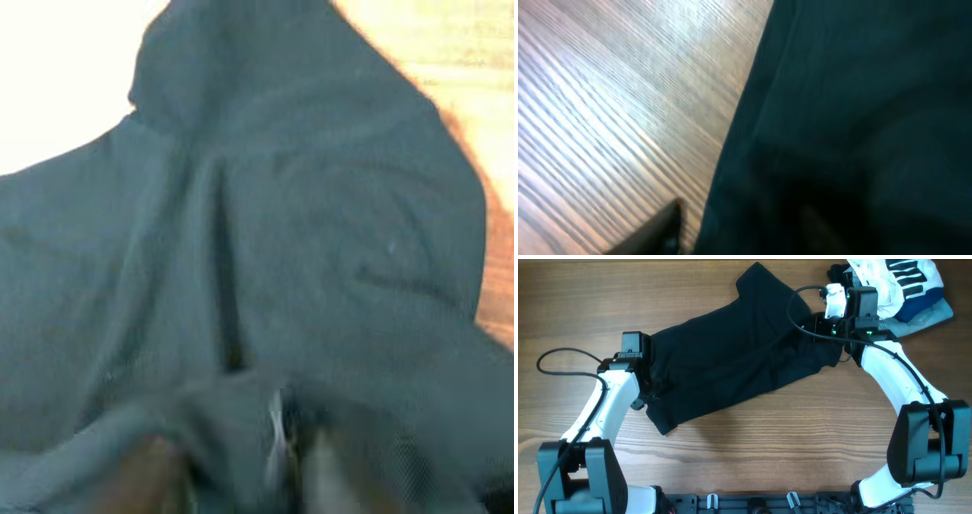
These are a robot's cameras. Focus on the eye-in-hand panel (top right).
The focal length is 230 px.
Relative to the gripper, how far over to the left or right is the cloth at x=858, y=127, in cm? 6.8 to the right
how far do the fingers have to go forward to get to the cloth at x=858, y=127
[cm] 5.2
